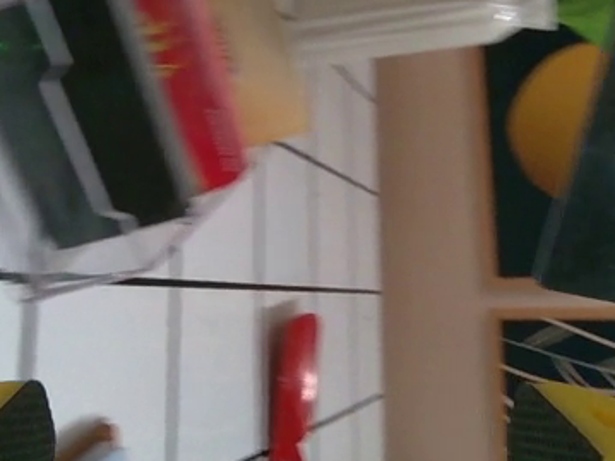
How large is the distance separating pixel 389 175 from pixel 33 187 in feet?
1.811

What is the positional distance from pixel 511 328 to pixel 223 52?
1.729 ft

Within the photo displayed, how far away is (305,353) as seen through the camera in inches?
17.65

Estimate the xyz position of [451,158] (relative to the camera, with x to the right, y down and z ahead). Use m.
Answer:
(0.155, -0.079, 0.741)

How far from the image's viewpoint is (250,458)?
0.409 meters

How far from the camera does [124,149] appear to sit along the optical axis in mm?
222

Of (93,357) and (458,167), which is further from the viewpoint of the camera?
(458,167)

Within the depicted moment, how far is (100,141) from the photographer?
221mm

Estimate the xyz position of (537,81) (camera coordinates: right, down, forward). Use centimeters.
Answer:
(24.6, -16.1, 72.8)

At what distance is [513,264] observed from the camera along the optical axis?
715 millimetres

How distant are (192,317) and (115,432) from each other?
0.265 feet

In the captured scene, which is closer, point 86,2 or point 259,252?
point 86,2

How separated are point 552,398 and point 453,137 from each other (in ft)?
2.228

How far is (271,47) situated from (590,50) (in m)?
0.552

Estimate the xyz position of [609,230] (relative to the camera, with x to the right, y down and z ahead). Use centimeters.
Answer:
(7.6, 0.0, 17.4)

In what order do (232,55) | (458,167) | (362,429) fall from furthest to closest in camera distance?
(458,167)
(362,429)
(232,55)

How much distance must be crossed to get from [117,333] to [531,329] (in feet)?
1.693

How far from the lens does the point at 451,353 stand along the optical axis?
28.38 inches

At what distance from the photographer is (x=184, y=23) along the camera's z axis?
237 mm

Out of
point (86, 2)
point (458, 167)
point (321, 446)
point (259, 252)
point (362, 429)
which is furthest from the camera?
point (458, 167)

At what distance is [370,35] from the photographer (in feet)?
1.601

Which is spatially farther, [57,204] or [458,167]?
[458,167]

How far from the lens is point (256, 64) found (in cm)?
27.9
